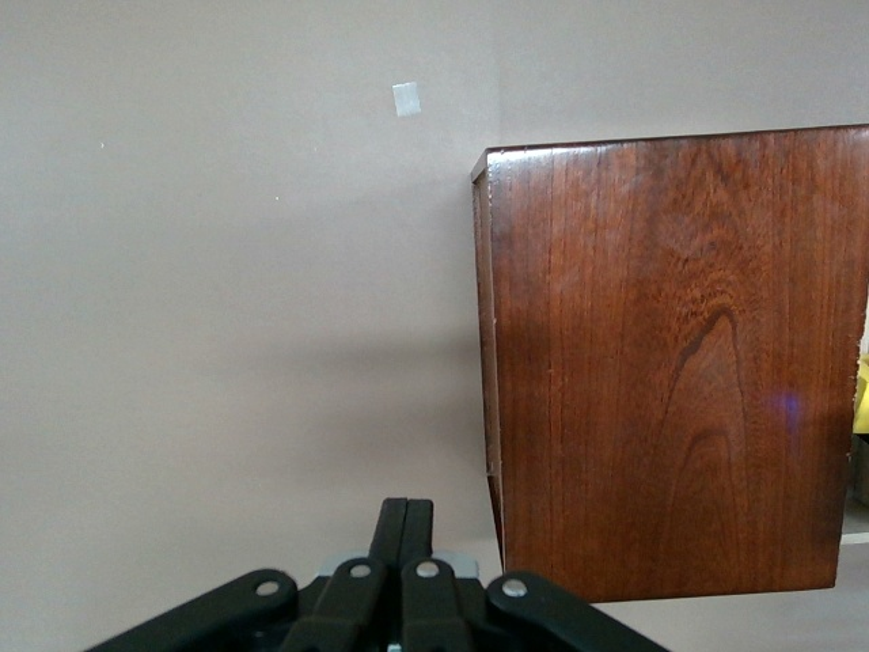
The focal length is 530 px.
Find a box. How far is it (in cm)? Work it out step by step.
Pixel: (666, 367)
Opposite edges: (669, 137), (692, 595)
Size in pixels = √((692 - 669)² + (595 - 137)²) = 459 px
Real size ≈ 33.9 cm
Depth = focal length × real size / size in pixels = 530 × 33.9 / 459 = 39.1 cm
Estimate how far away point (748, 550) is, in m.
0.40
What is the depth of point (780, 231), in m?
0.35
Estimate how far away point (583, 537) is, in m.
0.39
